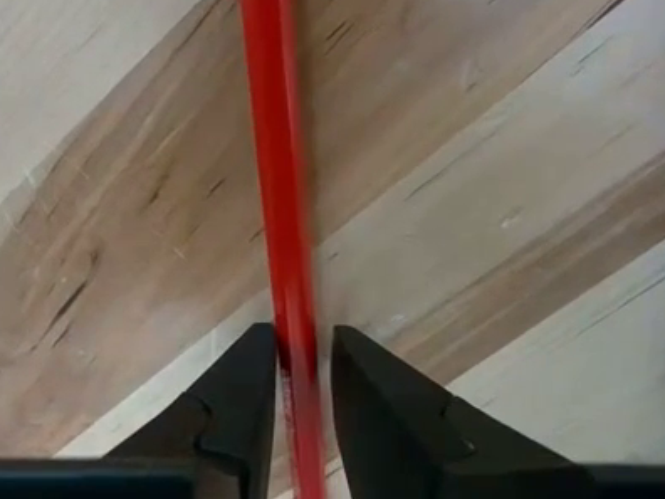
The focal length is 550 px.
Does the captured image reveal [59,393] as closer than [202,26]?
No

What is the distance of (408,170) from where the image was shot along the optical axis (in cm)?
9.6

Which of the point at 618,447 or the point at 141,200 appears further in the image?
the point at 618,447

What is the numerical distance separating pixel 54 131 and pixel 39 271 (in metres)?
0.03

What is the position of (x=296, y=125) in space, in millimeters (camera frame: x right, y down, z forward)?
(-6, -20, 88)

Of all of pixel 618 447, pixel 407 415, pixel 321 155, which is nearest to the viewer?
pixel 407 415

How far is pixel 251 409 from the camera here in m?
0.07

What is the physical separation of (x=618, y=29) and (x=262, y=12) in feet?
0.18

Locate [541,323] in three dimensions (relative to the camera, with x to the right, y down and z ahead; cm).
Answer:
(4.1, 1.5, 11.4)

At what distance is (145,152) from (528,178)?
0.216 feet

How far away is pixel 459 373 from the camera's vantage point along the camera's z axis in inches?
4.60

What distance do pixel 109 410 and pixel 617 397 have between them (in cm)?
10.9

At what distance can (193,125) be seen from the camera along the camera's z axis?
86 mm

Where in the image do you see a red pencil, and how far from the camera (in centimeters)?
(277, 204), 9.2 centimeters

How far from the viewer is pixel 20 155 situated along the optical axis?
0.275ft

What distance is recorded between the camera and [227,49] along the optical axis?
0.08m

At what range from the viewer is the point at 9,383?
10.2 centimetres

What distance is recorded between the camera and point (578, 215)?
104 millimetres
